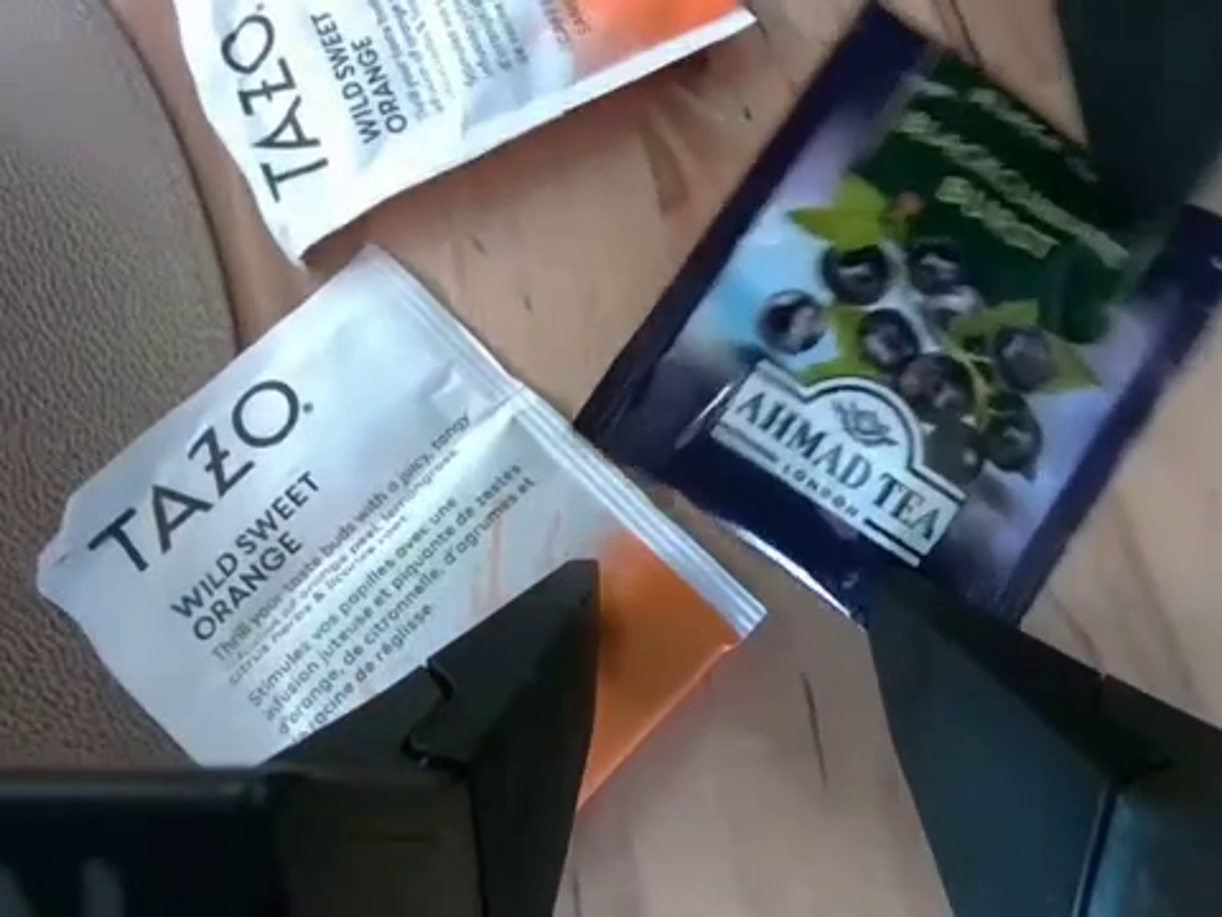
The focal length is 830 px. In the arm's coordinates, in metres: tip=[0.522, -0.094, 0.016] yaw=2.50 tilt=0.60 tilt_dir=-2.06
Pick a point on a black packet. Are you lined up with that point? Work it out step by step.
Black packet: at (905, 355)
Spot straight below the gripper: (757, 610)
Gap right in the image ≈ 0.022 m
Gap up in the image ≈ 0.034 m
Image right, in the arm's axes = (cos(yaw), sin(yaw)) = (cos(2.50), sin(2.50)) = (-0.801, 0.598)
Image up, in the arm's axes = (-sin(yaw), cos(yaw)) = (-0.598, -0.801)
Move = gap right · image right + gap up · image up = 0.022 · (-0.801, 0.598) + 0.034 · (-0.598, -0.801) = (-0.038, -0.014) m
Target = tip + move = (0.522, -0.094) + (-0.038, -0.014) = (0.484, -0.108) m
Distance to move = √((-0.038)² + (-0.014)²) = 0.040 m
Lined up (within 0.02 m)? 0.040 ≥ 0.02, so no
